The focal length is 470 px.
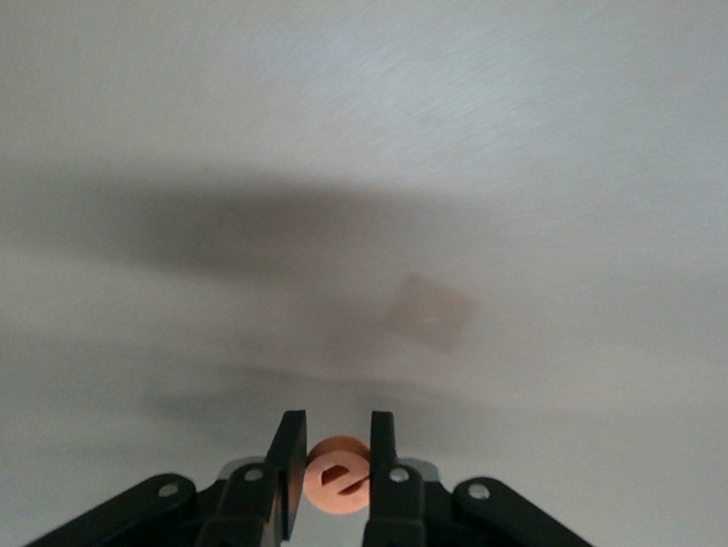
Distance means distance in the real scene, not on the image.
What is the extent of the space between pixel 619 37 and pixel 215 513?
18.9 centimetres

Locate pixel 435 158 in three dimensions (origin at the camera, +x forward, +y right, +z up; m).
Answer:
(0.166, 0.025, 0.041)

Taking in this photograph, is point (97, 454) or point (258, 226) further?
point (97, 454)

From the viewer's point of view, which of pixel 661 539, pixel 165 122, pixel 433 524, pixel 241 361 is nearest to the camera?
pixel 433 524

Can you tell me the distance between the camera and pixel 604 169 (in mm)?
168

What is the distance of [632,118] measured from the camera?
0.538 ft

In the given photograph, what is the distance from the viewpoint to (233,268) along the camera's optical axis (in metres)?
0.173

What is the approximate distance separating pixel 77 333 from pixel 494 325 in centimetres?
15.8

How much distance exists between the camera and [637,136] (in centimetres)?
16.5

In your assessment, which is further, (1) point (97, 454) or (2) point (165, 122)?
(1) point (97, 454)

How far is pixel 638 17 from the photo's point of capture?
15.6 cm

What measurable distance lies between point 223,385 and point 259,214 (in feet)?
0.226

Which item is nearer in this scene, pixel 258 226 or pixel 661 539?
pixel 258 226

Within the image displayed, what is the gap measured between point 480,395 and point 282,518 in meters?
0.094

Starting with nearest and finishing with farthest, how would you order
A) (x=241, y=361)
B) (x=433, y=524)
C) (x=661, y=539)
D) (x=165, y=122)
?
(x=433, y=524) < (x=165, y=122) < (x=241, y=361) < (x=661, y=539)

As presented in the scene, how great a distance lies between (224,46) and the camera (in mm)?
155

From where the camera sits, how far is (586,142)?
165 millimetres

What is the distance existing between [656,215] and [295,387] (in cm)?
15.2

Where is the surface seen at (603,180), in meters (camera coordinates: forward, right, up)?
(0.169, 0.087, 0.034)

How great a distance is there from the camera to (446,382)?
186 millimetres

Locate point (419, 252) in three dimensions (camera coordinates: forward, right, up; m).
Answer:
(0.173, 0.021, 0.008)

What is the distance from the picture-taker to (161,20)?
15.3cm

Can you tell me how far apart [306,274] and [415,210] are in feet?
0.151
